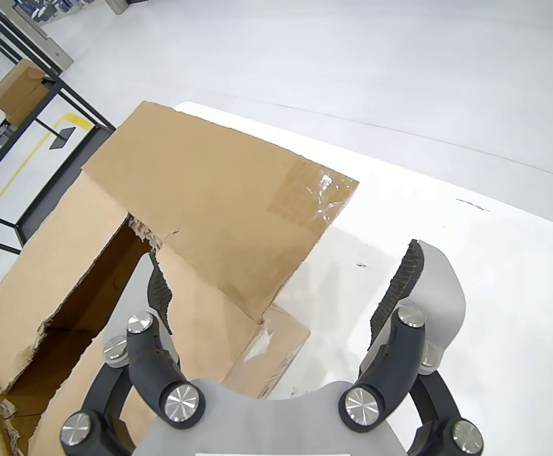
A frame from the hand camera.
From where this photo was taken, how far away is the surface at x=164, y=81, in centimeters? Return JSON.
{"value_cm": 209.5}
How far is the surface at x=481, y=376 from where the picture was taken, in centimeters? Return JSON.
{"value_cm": 21.3}
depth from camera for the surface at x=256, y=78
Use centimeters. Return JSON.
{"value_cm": 167.8}
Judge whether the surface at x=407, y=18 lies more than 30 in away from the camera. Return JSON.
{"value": true}
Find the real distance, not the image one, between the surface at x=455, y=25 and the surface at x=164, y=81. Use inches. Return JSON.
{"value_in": 84.6}
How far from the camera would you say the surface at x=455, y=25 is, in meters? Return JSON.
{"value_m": 1.249}
